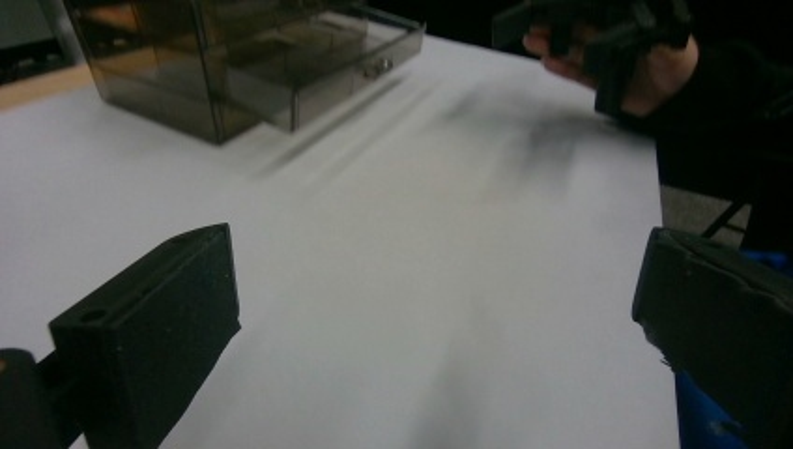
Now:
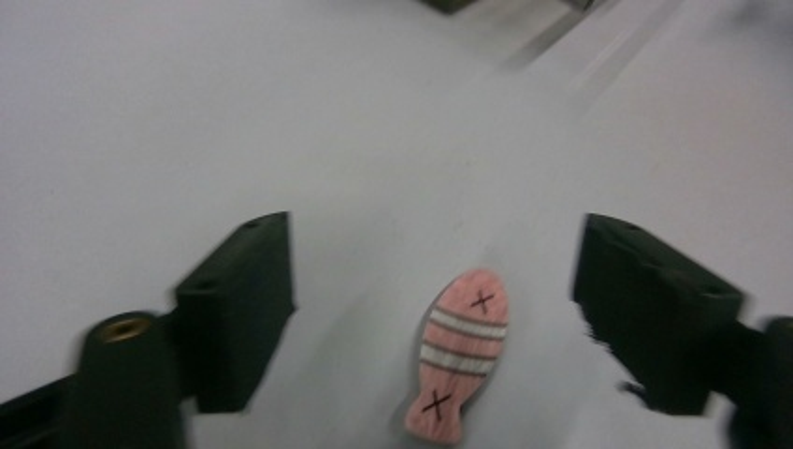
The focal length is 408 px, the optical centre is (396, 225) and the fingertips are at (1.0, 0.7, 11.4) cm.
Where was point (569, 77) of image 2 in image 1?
[306, 175]
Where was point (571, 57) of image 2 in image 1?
[312, 160]
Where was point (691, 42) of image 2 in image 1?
[409, 137]
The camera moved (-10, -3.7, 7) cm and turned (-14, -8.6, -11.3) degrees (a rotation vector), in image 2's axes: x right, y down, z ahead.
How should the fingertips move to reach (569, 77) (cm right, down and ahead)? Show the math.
Same point in image 1: (306, 175)
Lens distortion: small
Corrected for the turn = (306, 175) rotated by (14, 8.6, 11.3) degrees = (387, 59)
Parallax in x = 387 − 569 = -182 px
Pixels from centre = 387 − 396 = -9 px
Depth = (focal length × move right − pixels from centre × move ahead) / parallax = (408 × (-10) − (-9) × 7) / (-182) = (-4080 − (-63)) / (-182) = -4017 / (-182) = 22.1 cm
Right of the camera = (x − centre x) × depth / focal length = (569 − 396) × 22.1 / 408 = 9.4 cm
Down from the camera = (y − centre y) × depth / focal length = (77 − 225) × 22.1 / 408 = -8.0 cm
Offset = (right, down, depth) − fingertips = (9.4, -8.0, 22.1) − (1.0, 0.7, 11.4) = (8.4, -8.7, 10.7) cm
Is that point where the fingertips would close? no
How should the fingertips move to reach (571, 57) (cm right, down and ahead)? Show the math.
Same point in image 1: (312, 160)
Lens distortion: small
Corrected for the turn = (312, 160) rotated by (14, 8.6, 11.3) degrees = (396, 44)
Parallax in x = 396 − 571 = -175 px
Pixels from centre = 396 − 396 = 0 px
Depth = (focal length × move right − pixels from centre × move ahead) / parallax = (408 × (-10) − 0 × 7) / (-175) = (-4080 − 0) / (-175) = -4080 / (-175) = 23.3 cm
Right of the camera = (x − centre x) × depth / focal length = (571 − 396) × 23.3 / 408 = 10.0 cm
Down from the camera = (y − centre y) × depth / focal length = (57 − 225) × 23.3 / 408 = -9.6 cm
Offset = (right, down, depth) − fingertips = (10.0, -9.6, 23.3) − (1.0, 0.7, 11.4) = (9.0, -10.3, 11.9) cm
Is that point where the fingertips would close? no
